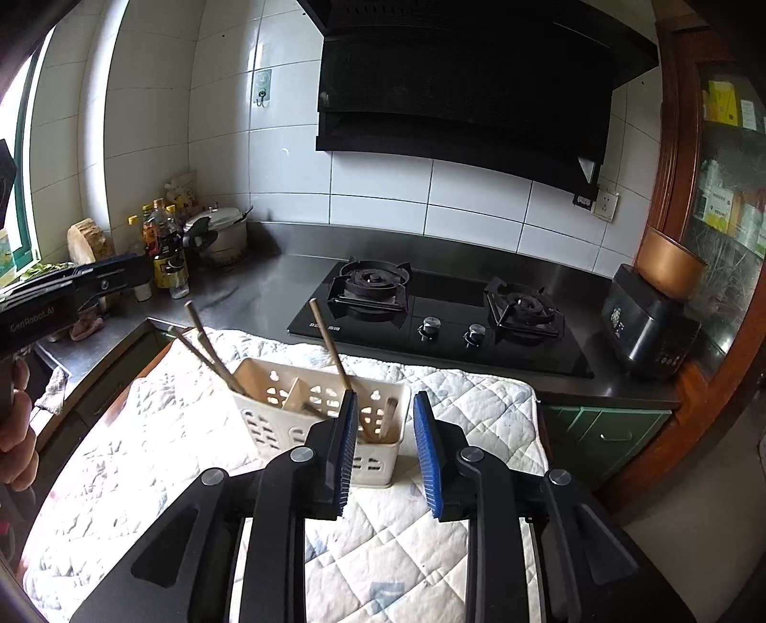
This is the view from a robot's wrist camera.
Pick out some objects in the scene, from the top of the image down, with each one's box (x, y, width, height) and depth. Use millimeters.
white pot with lid: [184, 207, 63, 59], 848 mm
black gas stove: [288, 261, 305, 117], 748 mm
wooden chopstick: [185, 300, 72, 100], 264 mm
white plastic basket: [231, 358, 180, 130], 285 mm
wooden cabinet: [540, 405, 131, 83], 610 mm

